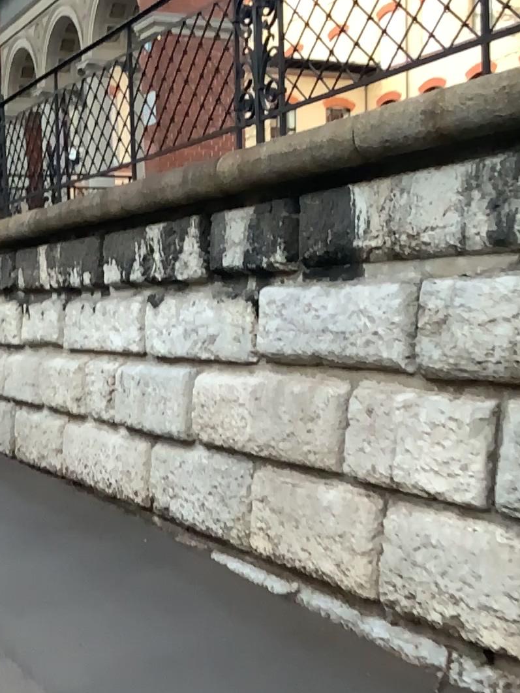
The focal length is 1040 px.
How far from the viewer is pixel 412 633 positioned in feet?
12.9

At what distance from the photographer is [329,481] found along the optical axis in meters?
4.46

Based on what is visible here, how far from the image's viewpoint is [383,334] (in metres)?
4.17

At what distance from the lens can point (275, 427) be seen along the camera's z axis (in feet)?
15.8

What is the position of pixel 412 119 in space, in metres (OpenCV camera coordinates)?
(0.55, -0.82, 3.85)

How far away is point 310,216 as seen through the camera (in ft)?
15.2

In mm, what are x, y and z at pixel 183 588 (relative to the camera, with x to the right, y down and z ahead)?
(-355, 1126, 4768)

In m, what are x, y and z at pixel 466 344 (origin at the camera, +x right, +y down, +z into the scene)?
(0.73, -0.01, 3.77)

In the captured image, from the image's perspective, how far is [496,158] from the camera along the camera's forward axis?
3.67 metres

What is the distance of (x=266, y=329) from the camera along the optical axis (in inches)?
192

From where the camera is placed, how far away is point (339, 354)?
4422 millimetres

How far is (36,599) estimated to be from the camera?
4534mm
